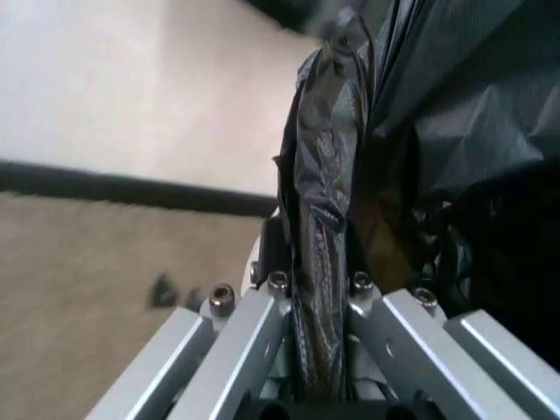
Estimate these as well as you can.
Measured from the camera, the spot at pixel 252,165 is 56 cm away.
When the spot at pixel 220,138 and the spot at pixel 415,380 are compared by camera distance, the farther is the spot at pixel 220,138.
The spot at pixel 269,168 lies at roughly 58 cm from the camera.
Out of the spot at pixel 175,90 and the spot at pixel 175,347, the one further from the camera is the spot at pixel 175,90.
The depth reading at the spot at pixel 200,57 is 39 cm.
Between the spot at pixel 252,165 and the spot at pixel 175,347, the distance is 49 cm.
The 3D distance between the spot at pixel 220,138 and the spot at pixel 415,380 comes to 46 cm.
